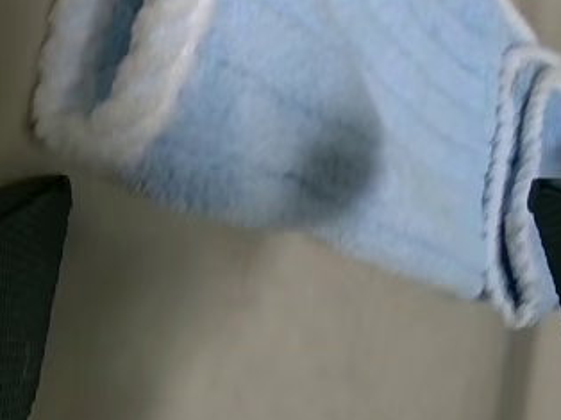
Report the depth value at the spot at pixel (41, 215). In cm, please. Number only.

8.2

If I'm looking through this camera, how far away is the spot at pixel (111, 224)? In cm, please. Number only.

10.0

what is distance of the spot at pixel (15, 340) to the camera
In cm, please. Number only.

7.6

